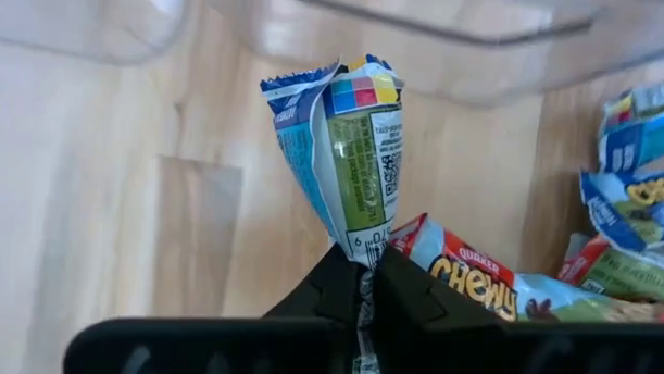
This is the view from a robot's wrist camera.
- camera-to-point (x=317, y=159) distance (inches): 3
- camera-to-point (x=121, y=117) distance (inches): 7
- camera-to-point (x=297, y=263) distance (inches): 6
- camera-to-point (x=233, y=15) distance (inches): 7
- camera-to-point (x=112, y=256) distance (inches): 6
